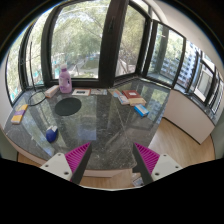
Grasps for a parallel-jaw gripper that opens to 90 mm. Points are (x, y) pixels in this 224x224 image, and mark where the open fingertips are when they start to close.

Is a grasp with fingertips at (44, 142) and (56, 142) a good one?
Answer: No

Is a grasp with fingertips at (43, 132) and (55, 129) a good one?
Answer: No

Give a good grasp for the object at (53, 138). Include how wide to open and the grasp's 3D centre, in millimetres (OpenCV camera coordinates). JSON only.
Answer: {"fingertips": [[45, 138], [58, 133]], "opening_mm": 89, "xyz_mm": [-334, 134, 384]}

